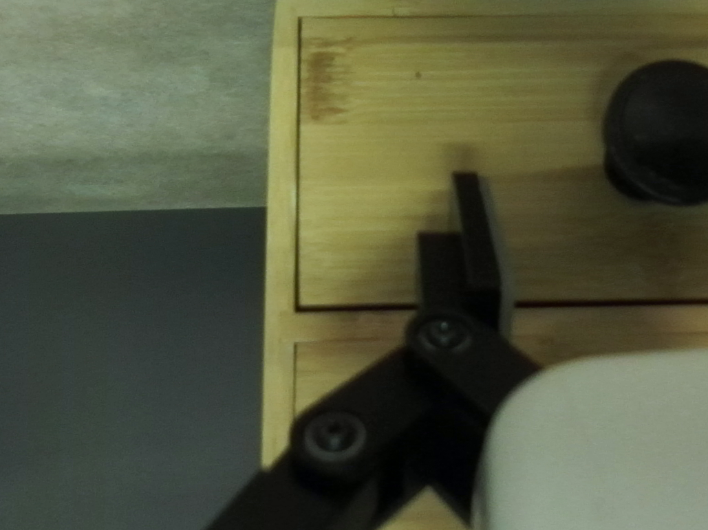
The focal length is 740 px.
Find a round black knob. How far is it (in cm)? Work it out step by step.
Location: (680, 131)
Opposite edges: (680, 60), (680, 205)
Size in the image = 205 - 60 = 145 px
Real size ≈ 3.1 cm
Distance from the camera = focal length * real size / size in the image = 740 * 3.1 / 145 = 15.8 cm
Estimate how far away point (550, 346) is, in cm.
15.3
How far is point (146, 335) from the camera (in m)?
0.399
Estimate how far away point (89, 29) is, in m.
0.200
